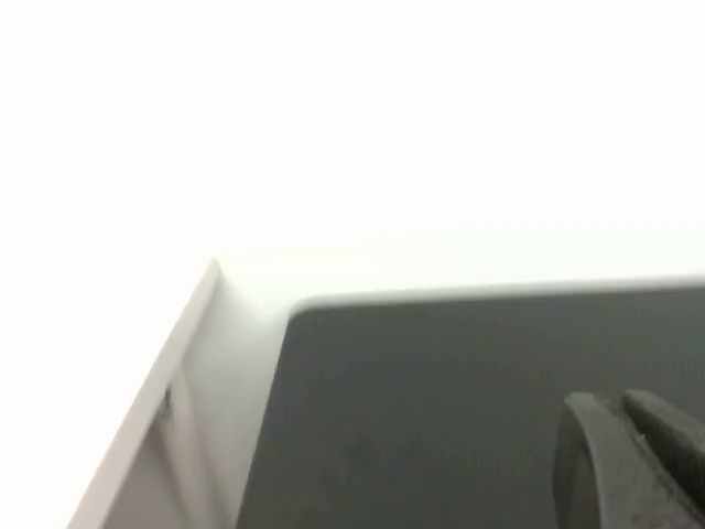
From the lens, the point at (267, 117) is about 60.9 cm away.
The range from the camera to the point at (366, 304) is 64.7 cm.
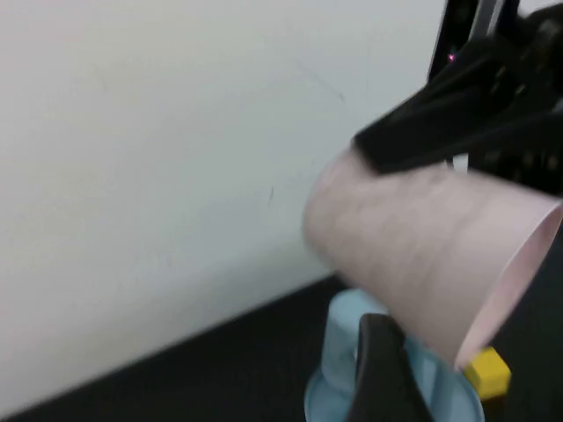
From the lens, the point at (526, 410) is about 56.8 cm away.
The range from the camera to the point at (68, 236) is 53.1 cm.
